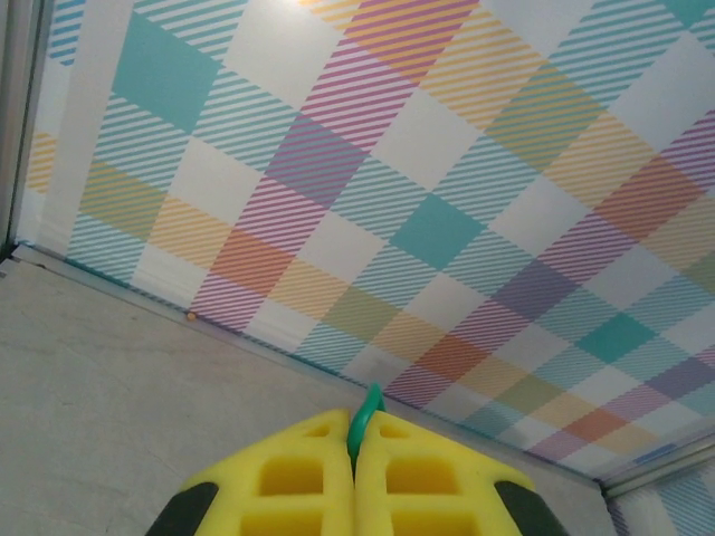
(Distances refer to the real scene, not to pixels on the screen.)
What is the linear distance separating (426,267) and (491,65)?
257mm

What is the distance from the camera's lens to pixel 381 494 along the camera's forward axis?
2.51 inches

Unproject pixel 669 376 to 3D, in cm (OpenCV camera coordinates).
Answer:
(52.7, 17.8, 71.8)

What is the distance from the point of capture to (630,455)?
2.896ft

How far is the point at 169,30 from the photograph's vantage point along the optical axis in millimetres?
412

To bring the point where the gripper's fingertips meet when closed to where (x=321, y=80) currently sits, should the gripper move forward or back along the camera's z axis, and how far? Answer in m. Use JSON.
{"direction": "forward", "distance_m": 0.345}

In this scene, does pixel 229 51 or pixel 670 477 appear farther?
pixel 670 477

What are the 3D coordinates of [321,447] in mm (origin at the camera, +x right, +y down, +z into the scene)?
(-5, 30, 73)

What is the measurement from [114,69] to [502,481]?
1.673ft

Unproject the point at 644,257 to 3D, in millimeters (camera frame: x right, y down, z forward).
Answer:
(381, -16, 565)

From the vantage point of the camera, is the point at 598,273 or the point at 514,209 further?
the point at 598,273

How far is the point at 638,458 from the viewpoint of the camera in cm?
88.9

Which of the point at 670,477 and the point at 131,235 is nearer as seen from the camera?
the point at 131,235

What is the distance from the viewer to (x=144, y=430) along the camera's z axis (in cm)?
49.6

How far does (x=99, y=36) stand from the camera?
1.366ft

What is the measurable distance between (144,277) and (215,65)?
0.319 m

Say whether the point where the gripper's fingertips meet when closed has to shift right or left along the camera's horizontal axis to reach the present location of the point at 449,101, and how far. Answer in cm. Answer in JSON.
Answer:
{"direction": "right", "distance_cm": 10.0}

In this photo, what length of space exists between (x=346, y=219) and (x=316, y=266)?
0.086 meters

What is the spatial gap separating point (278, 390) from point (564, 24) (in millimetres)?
551

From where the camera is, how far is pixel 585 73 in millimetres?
425

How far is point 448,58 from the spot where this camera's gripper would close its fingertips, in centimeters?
41.6

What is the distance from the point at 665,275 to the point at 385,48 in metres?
0.476

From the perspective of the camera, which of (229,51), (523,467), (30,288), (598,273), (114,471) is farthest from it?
(523,467)

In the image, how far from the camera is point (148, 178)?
51.2 centimetres

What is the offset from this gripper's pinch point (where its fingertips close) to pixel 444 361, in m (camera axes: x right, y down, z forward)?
(0.149, 0.113, 0.615)

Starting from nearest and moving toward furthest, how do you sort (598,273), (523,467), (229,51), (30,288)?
1. (229,51)
2. (30,288)
3. (598,273)
4. (523,467)

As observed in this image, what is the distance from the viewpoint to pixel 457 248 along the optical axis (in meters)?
0.566
